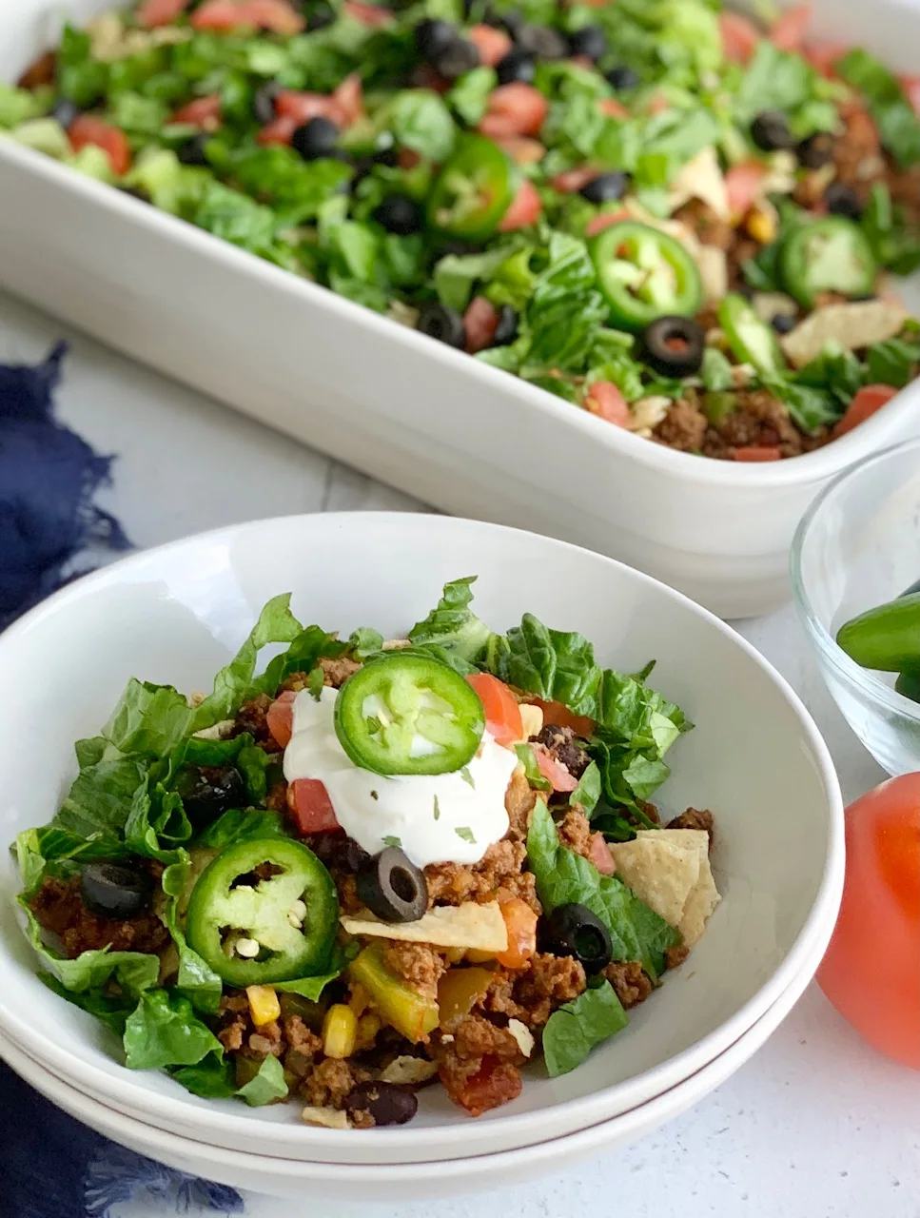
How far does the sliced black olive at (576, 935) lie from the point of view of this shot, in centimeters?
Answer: 42.8
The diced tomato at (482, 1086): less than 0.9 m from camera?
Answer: Yes
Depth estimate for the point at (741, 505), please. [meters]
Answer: 0.545
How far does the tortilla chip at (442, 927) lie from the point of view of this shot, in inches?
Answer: 16.4
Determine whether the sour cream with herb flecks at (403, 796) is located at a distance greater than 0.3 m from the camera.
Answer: Yes
